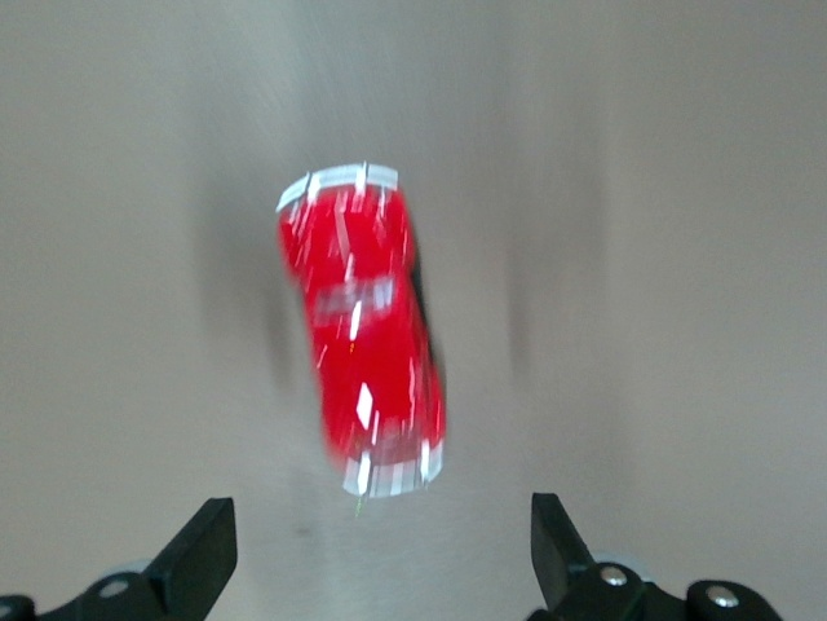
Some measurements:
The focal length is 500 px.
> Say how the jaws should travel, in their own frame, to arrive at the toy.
0.3in left / 2.2in up / 0.5in forward
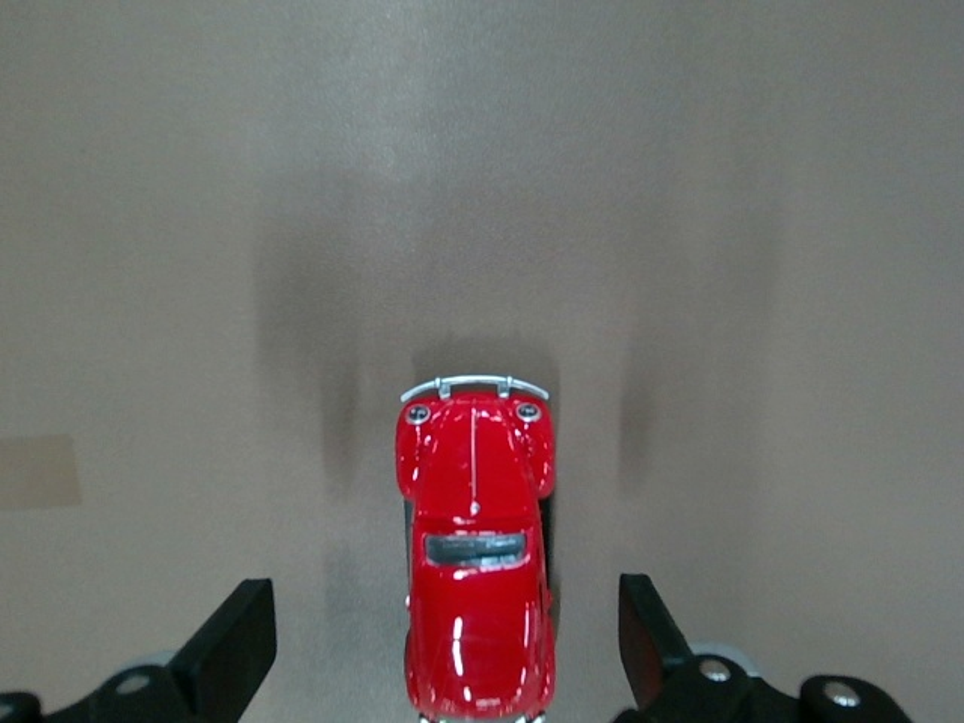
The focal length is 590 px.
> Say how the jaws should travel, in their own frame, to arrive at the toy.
0.3in right / 0.7in up / 0.4in back
